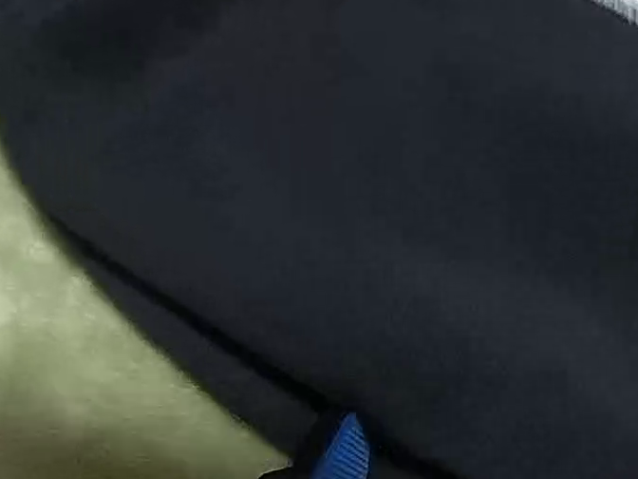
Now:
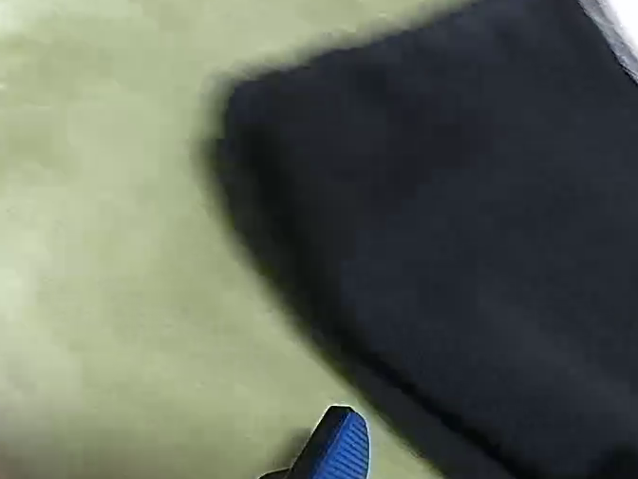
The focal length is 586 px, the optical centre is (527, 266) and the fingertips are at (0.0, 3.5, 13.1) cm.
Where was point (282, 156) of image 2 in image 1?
[45, 39]
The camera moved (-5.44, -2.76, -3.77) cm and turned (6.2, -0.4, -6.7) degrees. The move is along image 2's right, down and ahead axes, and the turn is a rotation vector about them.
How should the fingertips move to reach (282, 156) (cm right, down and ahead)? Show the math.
Match in image 1: (45, 39)
Lens distortion: too large to triangulate
Depth by eye: about 15.0 cm
Right of the camera: about -6.8 cm
Down from the camera: about -3.0 cm
Offset = (right, down, depth) - fingertips = (-6.8, -3.0, 15.0) - (0.0, 3.5, 13.1) = (-6.8, -6.5, 1.9) cm
Between the fingers? no
